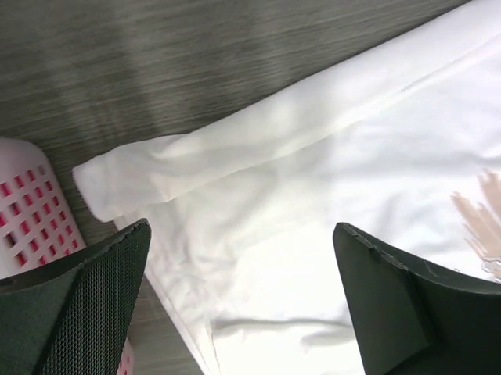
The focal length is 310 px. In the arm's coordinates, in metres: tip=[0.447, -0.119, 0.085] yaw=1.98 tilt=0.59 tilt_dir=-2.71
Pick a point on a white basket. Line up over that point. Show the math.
White basket: pixel (39, 230)
Spot straight below the gripper: (246, 190)
Gap right in the picture: about -0.109 m
Gap up in the picture: about -0.008 m
Picture right, in the arm's axes = (cos(yaw), sin(yaw)) = (cos(1.98), sin(1.98)) = (-0.398, 0.917)
Picture up, in the arm's axes = (-sin(yaw), cos(yaw)) = (-0.917, -0.398)
Move = gap right * picture right + gap up * picture up = -0.109 * (-0.398, 0.917) + (-0.008) * (-0.917, -0.398) = (0.051, -0.097) m
Target = tip + move = (0.447, -0.119) + (0.051, -0.097) = (0.498, -0.216) m
Distance to move = sqrt(0.051^2 + (-0.097)^2) = 0.110 m
Lined up before the move (within 0.02 m)? 0.110 >= 0.02, so no
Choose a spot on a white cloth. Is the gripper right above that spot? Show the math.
White cloth: pixel (369, 144)
Spot straight below the gripper: (246, 190)
Gap right in the picture: about 0.080 m
Gap up in the picture: about 0.031 m
Picture right, in the arm's axes = (cos(yaw), sin(yaw)) = (cos(1.98), sin(1.98)) = (-0.398, 0.917)
Picture up, in the arm's axes = (-sin(yaw), cos(yaw)) = (-0.917, -0.398)
Move = gap right * picture right + gap up * picture up = 0.080 * (-0.398, 0.917) + 0.031 * (-0.917, -0.398) = (-0.060, 0.061) m
Target = tip + move = (0.447, -0.119) + (-0.060, 0.061) = (0.387, -0.058) m
Distance to move = sqrt((-0.060)^2 + 0.061^2) = 0.086 m
Lined up (within 0.02 m)? 0.086 >= 0.02, so no
